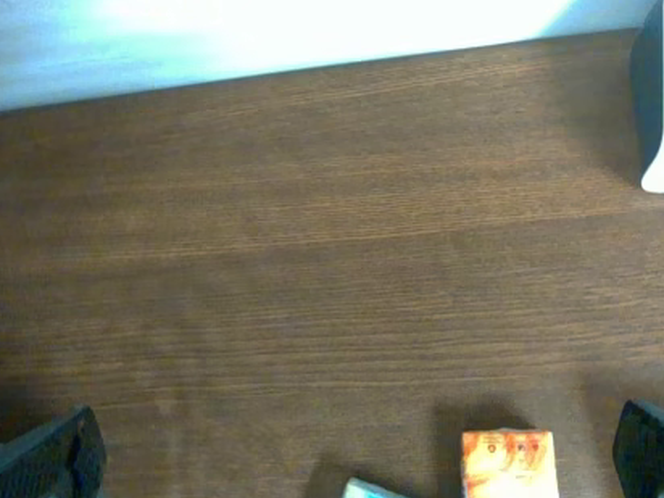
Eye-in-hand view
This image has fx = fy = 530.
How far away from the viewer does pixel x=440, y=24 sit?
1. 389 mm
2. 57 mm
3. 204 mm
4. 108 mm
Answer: 1. 389 mm
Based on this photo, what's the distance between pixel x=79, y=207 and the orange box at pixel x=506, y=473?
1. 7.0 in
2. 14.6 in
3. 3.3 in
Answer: 2. 14.6 in
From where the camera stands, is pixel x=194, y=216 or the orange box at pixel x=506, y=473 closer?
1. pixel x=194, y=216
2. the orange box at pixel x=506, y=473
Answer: 2. the orange box at pixel x=506, y=473
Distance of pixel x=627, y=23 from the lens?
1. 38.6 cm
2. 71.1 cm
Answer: 1. 38.6 cm
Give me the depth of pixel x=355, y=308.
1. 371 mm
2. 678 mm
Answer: 1. 371 mm
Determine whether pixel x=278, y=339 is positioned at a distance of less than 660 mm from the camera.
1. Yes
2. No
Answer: 1. Yes
